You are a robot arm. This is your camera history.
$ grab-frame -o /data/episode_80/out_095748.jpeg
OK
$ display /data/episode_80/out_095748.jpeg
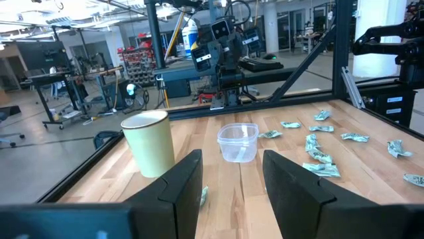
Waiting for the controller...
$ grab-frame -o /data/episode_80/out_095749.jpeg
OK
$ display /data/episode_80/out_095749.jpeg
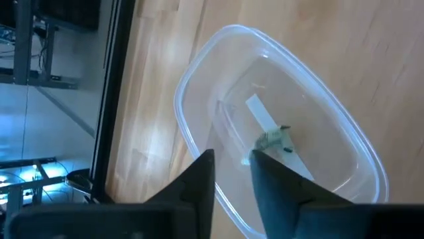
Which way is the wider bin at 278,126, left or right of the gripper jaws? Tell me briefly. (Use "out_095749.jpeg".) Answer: Pretty sure it's right.
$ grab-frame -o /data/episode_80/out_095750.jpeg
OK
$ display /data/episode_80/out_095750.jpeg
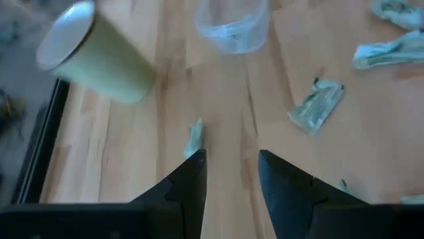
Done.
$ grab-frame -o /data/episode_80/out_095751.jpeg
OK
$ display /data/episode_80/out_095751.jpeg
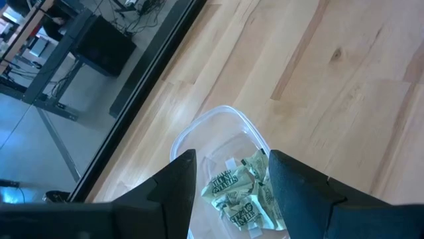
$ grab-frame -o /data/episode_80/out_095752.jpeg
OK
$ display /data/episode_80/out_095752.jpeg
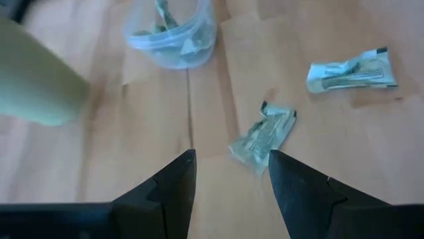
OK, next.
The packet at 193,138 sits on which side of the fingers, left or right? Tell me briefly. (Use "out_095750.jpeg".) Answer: Left.
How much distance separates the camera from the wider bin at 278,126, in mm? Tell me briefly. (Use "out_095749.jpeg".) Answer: Around 169 mm.
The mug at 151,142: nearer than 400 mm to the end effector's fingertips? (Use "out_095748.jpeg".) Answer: yes
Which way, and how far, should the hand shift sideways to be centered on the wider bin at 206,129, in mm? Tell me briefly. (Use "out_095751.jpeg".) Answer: 21 mm to the left, approximately.
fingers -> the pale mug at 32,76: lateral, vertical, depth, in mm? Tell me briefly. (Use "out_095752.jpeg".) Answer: The fingertips need to go 193 mm to the left, 26 mm up and 119 mm forward.
